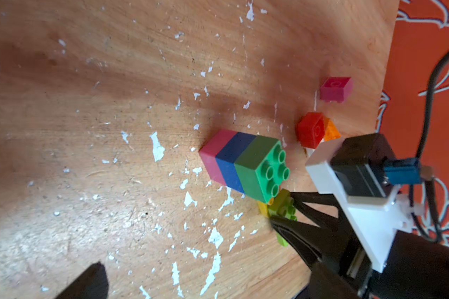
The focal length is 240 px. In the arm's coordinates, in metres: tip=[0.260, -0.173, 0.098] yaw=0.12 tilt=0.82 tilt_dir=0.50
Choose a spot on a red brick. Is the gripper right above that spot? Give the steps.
Red brick: at (311, 129)
Spot straight below the gripper: (118, 206)
Offset right in the image: about 0.228 m
Offset up in the image: about 0.024 m
Image right, in the arm's axes = (cos(yaw), sin(yaw)) = (cos(0.12), sin(0.12)) = (0.993, 0.120)
Image up, in the arm's axes = (-sin(yaw), cos(yaw)) = (-0.120, 0.993)
Move = offset right * image right + offset up * image up = 0.228 * (0.993, 0.120) + 0.024 * (-0.120, 0.993) = (0.224, 0.051) m
New position = tip + move = (0.260, -0.173) + (0.224, 0.051) = (0.484, -0.122) m
Distance to move = sqrt(0.224^2 + 0.051^2) = 0.230 m
Lined up (within 0.02 m)? 0.230 >= 0.02, so no
